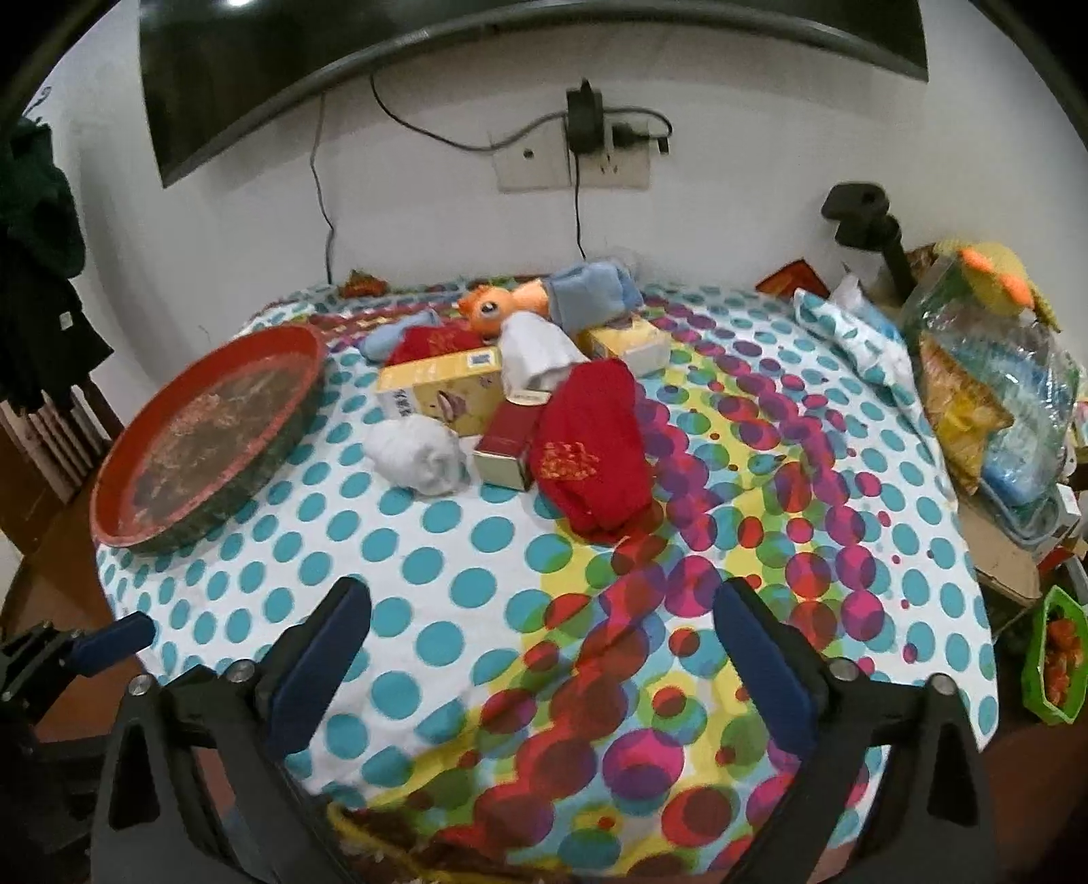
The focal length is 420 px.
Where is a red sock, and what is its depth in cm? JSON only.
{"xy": [587, 458], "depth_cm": 21.7}
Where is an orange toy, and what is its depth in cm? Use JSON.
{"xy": [485, 305], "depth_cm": 33.6}
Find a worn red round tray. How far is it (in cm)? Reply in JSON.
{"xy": [221, 428], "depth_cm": 35.4}
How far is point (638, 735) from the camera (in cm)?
15.1
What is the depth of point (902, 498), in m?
0.207
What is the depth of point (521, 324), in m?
0.305
